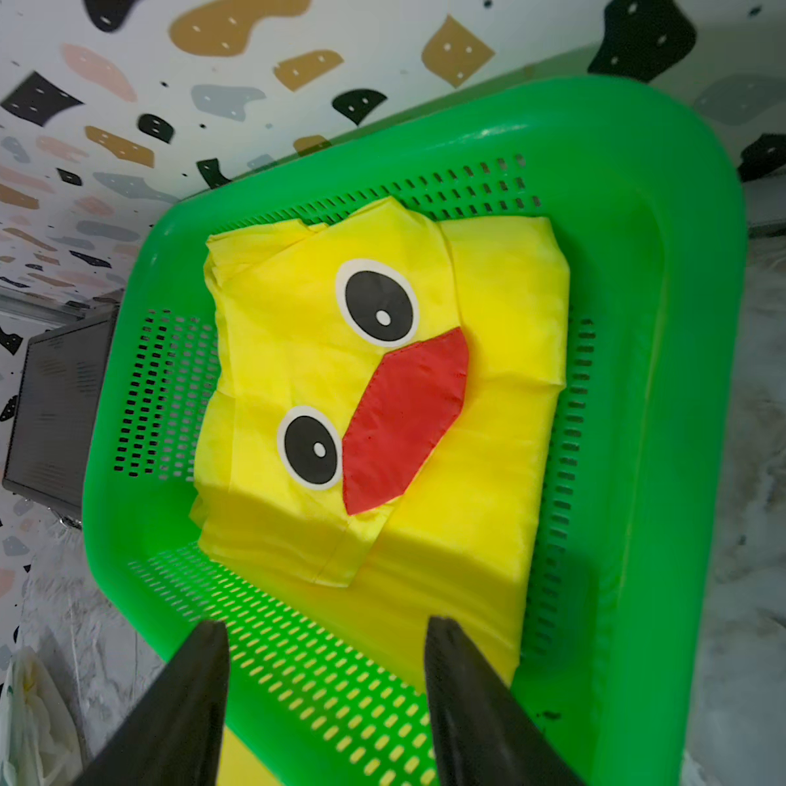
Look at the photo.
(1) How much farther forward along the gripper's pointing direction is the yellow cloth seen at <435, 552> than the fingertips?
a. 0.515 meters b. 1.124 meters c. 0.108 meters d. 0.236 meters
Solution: c
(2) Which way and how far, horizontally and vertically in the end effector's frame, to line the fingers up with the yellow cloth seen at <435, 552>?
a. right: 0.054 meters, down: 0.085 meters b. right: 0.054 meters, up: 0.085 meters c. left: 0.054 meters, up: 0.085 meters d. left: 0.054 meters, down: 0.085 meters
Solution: a
